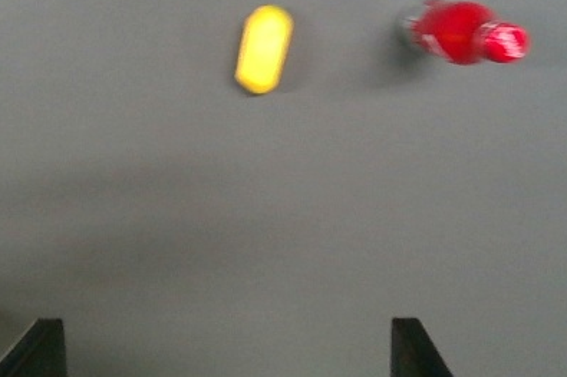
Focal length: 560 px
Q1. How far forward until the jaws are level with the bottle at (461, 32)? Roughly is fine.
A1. Around 0.28 meters forward.

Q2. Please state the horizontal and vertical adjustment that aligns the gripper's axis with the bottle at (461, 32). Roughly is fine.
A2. The gripper should go 0.16 meters right and 0.10 meters up.

